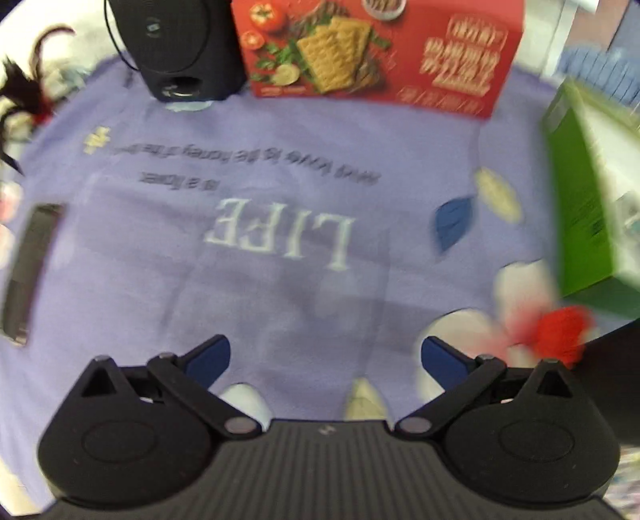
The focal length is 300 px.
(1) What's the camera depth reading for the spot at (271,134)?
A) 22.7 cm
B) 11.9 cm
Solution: A
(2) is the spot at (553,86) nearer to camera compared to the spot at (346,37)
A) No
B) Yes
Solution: A
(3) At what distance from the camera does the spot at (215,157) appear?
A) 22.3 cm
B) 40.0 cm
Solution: A
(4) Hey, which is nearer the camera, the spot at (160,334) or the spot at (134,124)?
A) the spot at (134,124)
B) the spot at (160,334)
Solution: B
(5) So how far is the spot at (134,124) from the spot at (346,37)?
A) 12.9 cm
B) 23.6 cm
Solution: B
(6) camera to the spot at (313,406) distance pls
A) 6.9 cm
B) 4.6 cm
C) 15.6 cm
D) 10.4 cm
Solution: C
